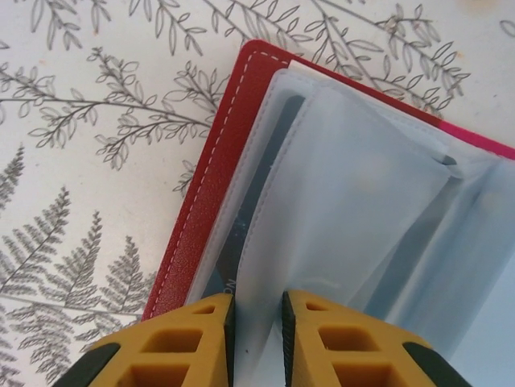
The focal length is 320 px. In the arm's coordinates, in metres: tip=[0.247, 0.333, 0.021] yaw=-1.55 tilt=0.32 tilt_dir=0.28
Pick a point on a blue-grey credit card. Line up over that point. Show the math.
Blue-grey credit card: pixel (222, 281)
Going straight down, the gripper lands at: (260, 308)
Gap right in the picture ≈ -0.013 m
Gap up in the picture ≈ 0.004 m
Picture right, in the arm's axes = (cos(yaw), sin(yaw)) = (cos(-1.55), sin(-1.55)) = (0.021, -1.000)
Picture up, in the arm's axes = (-sin(yaw), cos(yaw)) = (1.000, 0.021)
Move = gap right × picture right + gap up × picture up = -0.013 × (0.021, -1.000) + 0.004 × (1.000, 0.021) = (0.004, 0.013) m
Goal = tip + move = (0.247, 0.333) + (0.004, 0.013) = (0.251, 0.346) m
Distance to move = √(0.004² + 0.013²) = 0.014 m
Lined up before the move (within 0.02 m)? 0.014 < 0.02, so yes
